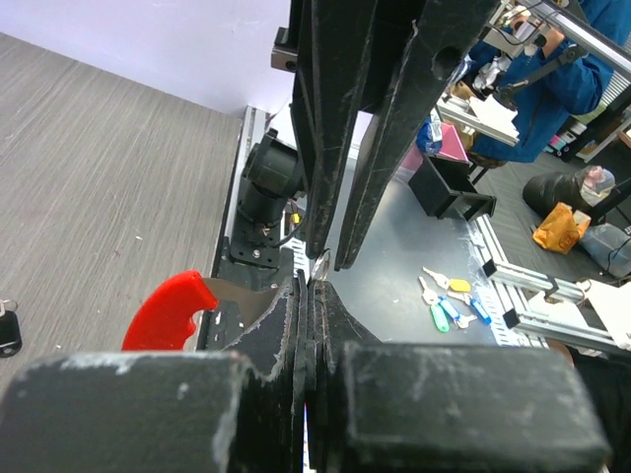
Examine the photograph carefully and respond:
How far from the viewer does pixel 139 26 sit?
656mm

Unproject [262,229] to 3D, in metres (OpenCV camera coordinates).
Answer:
(-0.078, -0.014, 0.569)

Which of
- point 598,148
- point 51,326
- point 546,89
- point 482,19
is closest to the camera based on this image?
point 482,19

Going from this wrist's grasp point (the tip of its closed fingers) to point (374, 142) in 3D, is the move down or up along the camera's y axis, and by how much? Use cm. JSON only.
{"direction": "up", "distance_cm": 5.1}

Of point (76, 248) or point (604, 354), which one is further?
point (604, 354)

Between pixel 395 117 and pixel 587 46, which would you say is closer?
pixel 395 117

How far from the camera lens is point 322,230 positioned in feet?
0.47

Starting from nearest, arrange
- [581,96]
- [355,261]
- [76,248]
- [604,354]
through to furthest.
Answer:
1. [76,248]
2. [355,261]
3. [604,354]
4. [581,96]

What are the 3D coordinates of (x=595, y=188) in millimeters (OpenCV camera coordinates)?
(1988, -356, 2730)

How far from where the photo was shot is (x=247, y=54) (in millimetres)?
715

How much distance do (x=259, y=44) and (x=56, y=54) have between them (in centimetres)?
34.6

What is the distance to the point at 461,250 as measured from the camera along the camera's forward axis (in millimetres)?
768

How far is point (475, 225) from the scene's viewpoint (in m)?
0.85

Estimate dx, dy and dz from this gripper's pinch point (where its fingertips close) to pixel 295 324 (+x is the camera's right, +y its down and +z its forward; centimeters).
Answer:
(-0.2, 0.3, -5.3)

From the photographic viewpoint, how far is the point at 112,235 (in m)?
0.47

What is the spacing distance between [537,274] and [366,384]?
0.87 metres

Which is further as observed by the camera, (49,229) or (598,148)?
(598,148)

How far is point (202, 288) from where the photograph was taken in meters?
0.16

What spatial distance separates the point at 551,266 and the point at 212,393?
3.03m

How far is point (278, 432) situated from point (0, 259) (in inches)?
18.47

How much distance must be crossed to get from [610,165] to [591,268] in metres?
1.26

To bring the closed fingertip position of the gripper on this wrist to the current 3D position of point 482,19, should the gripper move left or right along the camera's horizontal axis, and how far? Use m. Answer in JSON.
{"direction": "right", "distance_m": 0.051}

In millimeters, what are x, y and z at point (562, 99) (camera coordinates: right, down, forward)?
(788, -447, 1225)

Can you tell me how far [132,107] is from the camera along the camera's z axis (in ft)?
2.12

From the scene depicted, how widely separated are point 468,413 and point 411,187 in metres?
0.84

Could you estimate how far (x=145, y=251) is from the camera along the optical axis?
0.48 m

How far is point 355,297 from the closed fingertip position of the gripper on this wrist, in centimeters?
43.1
